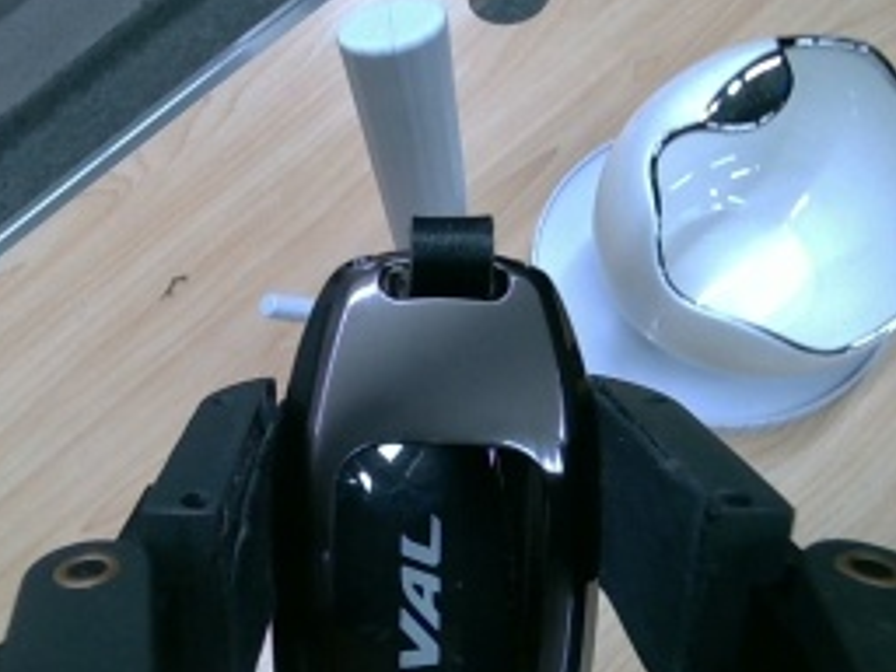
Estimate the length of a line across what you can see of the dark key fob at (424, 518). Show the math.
Actual size: about 4.0 cm
Opposite edges: (278, 518), (596, 518)
Size in the image = 596 - 278 = 318 px
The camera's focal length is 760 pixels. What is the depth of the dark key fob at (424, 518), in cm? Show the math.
Depth = focal length * actual size / size in the image = 760 * 4.0 / 318 = 9.6 cm
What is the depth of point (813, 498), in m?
0.334
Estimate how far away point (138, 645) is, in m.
0.059
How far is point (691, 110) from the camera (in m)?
0.281
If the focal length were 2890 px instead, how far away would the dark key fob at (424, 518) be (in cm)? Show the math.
Depth = focal length * actual size / size in the image = 2890 * 4.0 / 318 = 36.4 cm
